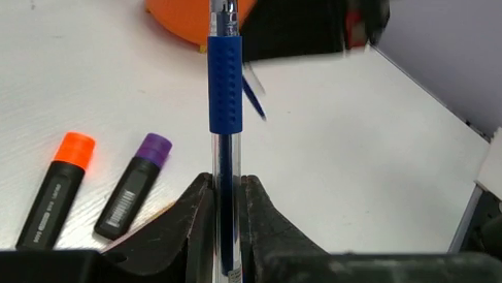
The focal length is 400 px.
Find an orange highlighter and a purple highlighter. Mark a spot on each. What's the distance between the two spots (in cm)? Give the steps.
Orange highlighter: at (66, 173), depth ≈ 31.3 cm
Purple highlighter: at (125, 201), depth ≈ 32.1 cm
Difference in the image plane ≈ 5.0 cm
Depth difference = 32.1 - 31.3 = 0.8 cm
Total distance = sqrt(difference in the image plane^2 + depth difference^2) = sqrt(5.0^2 + 0.8^2) = 5.1 cm
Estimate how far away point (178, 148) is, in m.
0.393
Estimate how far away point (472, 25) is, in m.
0.651
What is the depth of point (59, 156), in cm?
32.1
